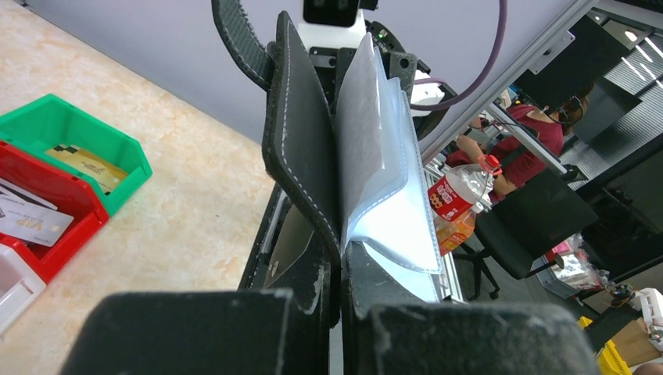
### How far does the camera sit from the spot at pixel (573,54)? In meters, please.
Estimated at 0.852 meters.

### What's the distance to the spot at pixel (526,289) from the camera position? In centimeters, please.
326.4 centimeters from the camera.

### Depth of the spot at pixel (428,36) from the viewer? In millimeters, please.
The camera is 758 millimeters from the spot at pixel (428,36).

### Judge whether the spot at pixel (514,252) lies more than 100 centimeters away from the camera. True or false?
True

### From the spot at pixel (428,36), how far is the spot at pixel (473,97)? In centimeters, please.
It's about 19.6 centimeters.

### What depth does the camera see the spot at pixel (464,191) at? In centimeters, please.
I'd say 83.5 centimeters.

